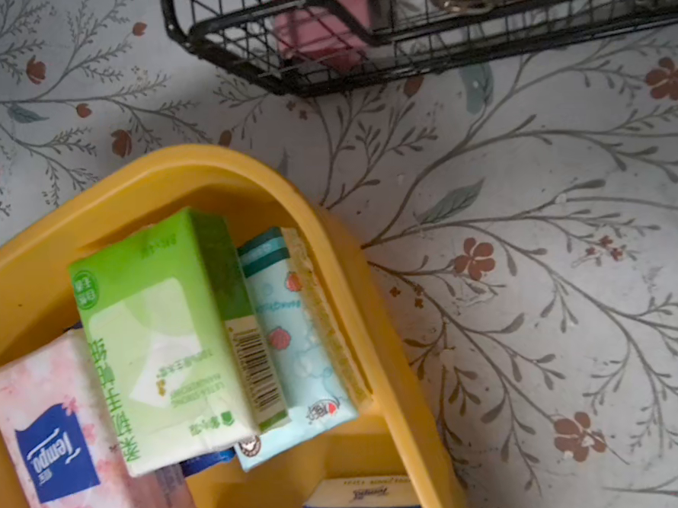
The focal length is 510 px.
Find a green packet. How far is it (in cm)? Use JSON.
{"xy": [177, 349], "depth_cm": 17.0}
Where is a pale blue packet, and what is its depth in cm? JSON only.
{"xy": [315, 390], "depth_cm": 19.5}
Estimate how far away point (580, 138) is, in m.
0.196
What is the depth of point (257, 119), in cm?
22.5
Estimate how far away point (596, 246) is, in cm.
19.8
